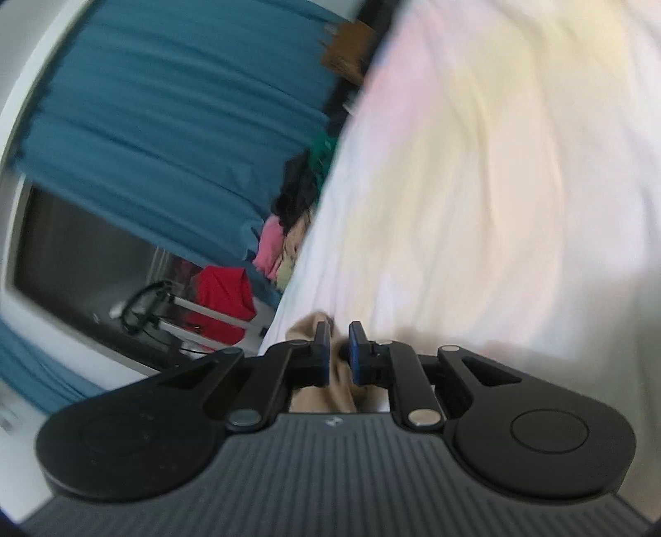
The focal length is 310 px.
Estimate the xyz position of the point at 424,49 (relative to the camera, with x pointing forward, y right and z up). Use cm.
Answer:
(31.8, 11.4, 26.7)

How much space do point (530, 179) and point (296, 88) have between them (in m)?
1.567

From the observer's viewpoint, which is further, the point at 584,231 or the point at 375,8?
the point at 375,8

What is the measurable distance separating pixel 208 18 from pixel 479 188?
1.856 m

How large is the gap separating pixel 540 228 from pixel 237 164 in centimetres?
149.5

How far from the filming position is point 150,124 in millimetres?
1251

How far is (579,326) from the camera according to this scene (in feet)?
0.268

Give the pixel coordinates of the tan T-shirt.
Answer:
(341,384)

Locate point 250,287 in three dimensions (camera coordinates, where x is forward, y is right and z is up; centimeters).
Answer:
(127.6, -36.2, -13.0)

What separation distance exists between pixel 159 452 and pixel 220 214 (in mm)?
1459

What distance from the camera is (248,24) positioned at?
129.4 cm

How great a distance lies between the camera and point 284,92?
1.395 m

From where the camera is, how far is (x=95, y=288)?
56.58 inches

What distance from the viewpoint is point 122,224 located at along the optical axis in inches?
48.38

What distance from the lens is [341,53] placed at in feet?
3.950

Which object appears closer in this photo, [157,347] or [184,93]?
[184,93]

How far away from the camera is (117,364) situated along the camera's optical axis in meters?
1.393
